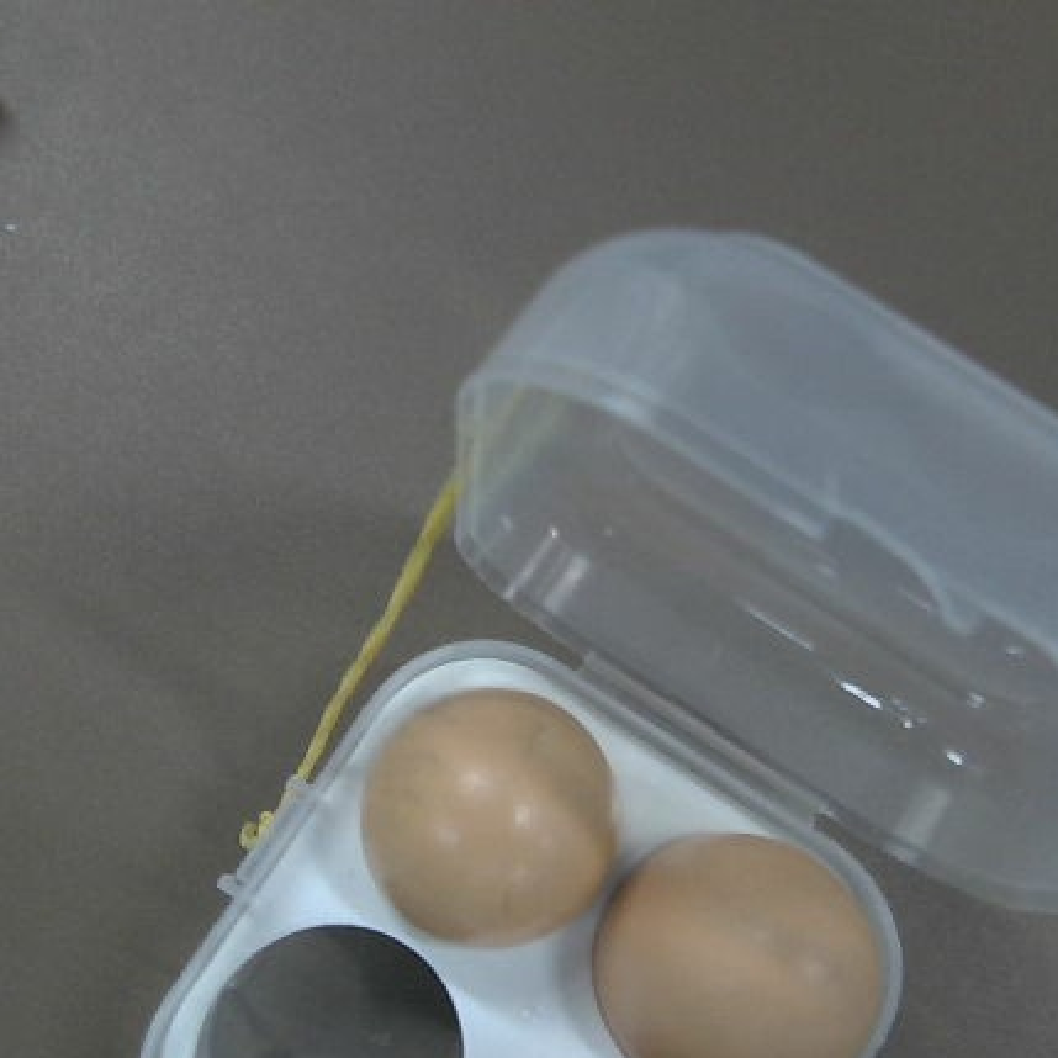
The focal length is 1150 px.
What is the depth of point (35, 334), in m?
0.24
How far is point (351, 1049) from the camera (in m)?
0.21
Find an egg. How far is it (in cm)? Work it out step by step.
Pixel: (736, 950)
Edge pixels: (595, 970), (881, 970)
Apparent span = 881 − 595 = 286 px
Physical span ≈ 4.4 cm
Depth = focal length × physical span / apparent span = 1150 × 4.4 / 286 = 17.7 cm
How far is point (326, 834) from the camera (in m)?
0.19
